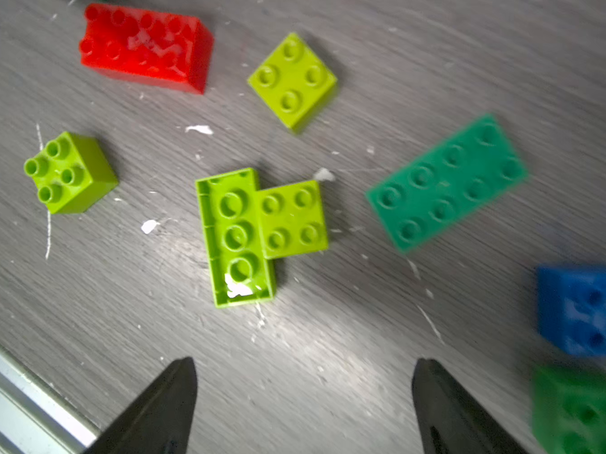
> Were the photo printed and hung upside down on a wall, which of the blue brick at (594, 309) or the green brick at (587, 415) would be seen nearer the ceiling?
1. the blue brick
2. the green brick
2. the green brick
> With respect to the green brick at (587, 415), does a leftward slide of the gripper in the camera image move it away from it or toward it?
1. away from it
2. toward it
1. away from it
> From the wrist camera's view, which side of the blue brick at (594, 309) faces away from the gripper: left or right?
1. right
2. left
1. right
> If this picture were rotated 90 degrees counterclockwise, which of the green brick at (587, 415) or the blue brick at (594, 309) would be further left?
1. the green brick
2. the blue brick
2. the blue brick
